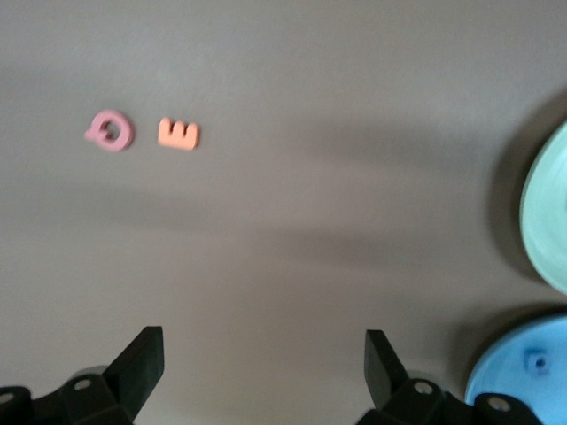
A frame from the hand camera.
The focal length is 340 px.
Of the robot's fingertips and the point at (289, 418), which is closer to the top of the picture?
The robot's fingertips are nearer the top of the picture than the point at (289, 418).
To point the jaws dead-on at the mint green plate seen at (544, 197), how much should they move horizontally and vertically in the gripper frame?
Move 24.0cm to the right and 6.7cm up.
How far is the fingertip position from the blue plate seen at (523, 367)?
That's about 33.9cm.
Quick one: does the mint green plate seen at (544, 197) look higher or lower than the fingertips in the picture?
The mint green plate seen at (544, 197) is higher in the picture.
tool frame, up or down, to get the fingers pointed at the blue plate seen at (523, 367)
The gripper should go down.
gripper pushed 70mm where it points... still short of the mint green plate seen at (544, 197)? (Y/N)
Y
